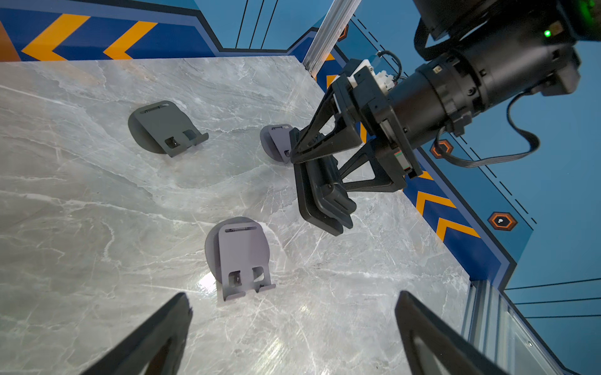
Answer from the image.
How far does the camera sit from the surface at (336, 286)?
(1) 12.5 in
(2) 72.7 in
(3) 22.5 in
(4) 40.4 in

1

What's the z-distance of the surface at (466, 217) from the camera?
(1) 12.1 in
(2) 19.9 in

2

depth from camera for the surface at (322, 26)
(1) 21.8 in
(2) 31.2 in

1

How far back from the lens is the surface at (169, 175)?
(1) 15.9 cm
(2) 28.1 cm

2

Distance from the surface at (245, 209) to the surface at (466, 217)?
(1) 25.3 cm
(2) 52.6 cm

2

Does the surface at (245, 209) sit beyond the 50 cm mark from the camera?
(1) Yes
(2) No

2

